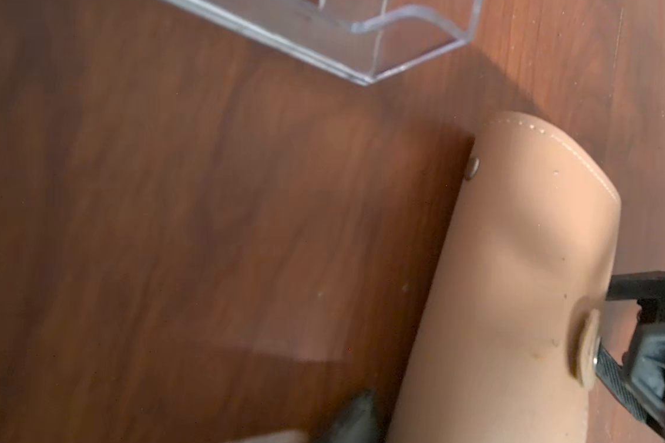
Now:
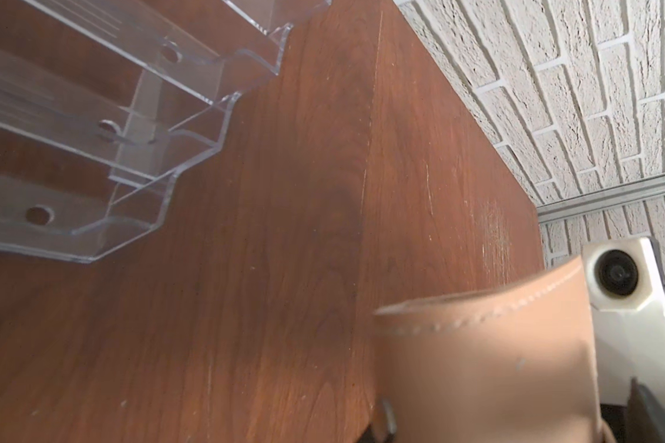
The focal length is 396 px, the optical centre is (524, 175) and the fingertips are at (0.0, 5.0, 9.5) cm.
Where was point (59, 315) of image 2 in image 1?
[338, 158]
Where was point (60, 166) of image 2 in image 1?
out of view
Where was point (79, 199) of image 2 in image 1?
out of view
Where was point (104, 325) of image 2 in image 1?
[385, 180]
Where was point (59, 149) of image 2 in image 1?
out of view
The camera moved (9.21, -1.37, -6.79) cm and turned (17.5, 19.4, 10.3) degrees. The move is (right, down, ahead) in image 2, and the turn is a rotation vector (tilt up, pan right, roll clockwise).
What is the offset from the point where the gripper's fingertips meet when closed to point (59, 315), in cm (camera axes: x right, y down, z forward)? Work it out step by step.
Same point in image 1: (338, 158)
Lens distortion: small
With the camera's turn undone = (338, 158) rotated by (-17.5, -19.4, -10.3) degrees = (128, 356)
Parallax in x = 128 - 59 = 69 px
Pixels from centre = 128 - 524 = -396 px
Depth = (focal length × move right - pixels from centre × move ahead) / parallax = (396 × 9.21 - (-396) × (-6.79)) / 69 = (3647.16 - 2688.84) / 69 = 958.32 / 69 = 13.9 cm
Right of the camera ≈ -16.5 cm
Down from the camera ≈ 4.6 cm
From the fingertips = (right, down, depth) - fingertips = (-16.5, 4.6, 13.9) - (0.0, 5.0, 9.5) = (-16.5, -0.4, 4.4) cm
Would closing now pinch that exact spot? no
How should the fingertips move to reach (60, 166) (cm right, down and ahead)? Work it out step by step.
Same point in image 1: out of view, so can't triangulate
Depth ≈ 14.4 cm
Right of the camera = (x - centre x) × depth / focal length = (60 - 524) × 14.4 / 396 = -16.9 cm
Down from the camera = (y - centre y) × depth / focal length = (166 - 175) × 14.4 / 396 = -0.3 cm
From the fingertips = (right, down, depth) - fingertips = (-16.9, -0.3, 14.4) - (0.0, 5.0, 9.5) = (-16.9, -5.3, 4.9) cm
Would closing now pinch that exact spot? no
